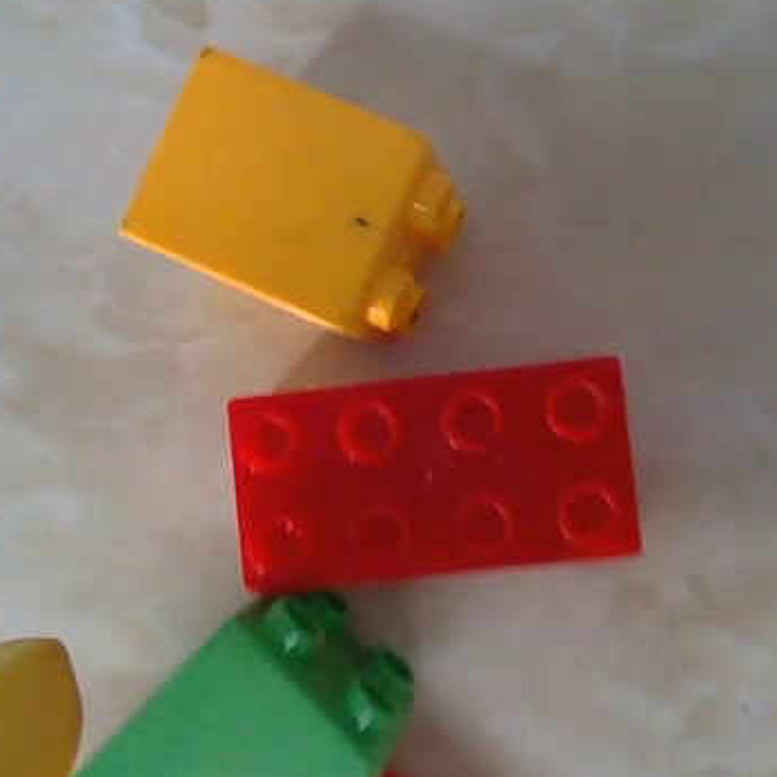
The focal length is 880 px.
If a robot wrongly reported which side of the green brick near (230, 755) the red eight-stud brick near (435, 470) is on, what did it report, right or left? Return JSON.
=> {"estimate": "left"}
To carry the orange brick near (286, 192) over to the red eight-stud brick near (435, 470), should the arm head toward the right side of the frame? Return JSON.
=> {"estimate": "yes"}
